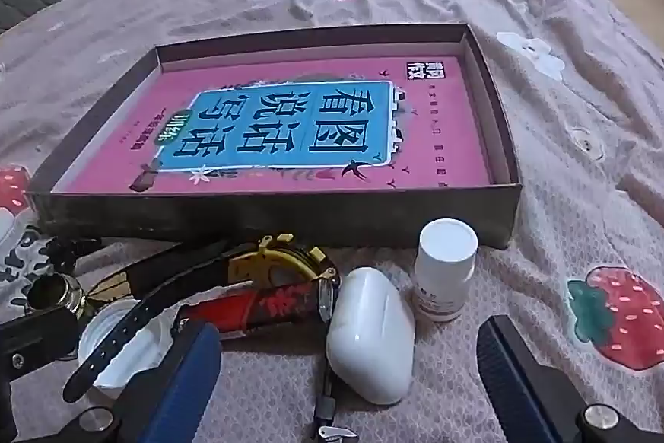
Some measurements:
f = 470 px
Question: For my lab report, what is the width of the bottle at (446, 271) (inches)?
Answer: 1.0 in

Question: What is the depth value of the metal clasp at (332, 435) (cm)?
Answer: 15.8 cm

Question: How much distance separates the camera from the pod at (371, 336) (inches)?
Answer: 7.0 in

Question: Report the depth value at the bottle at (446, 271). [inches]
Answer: 7.7 in

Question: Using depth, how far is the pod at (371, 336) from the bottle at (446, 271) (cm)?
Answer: 4.3 cm

